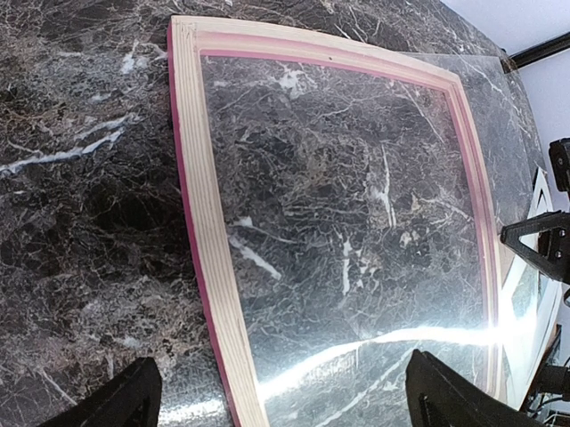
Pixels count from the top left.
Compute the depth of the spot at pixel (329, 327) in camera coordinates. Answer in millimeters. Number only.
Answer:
203
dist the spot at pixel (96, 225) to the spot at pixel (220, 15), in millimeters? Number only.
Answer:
172
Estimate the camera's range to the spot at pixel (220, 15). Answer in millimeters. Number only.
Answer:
194
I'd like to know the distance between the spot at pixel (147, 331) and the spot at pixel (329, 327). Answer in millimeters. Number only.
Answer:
122
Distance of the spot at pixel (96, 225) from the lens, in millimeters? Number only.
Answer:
147
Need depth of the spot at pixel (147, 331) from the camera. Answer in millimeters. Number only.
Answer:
151
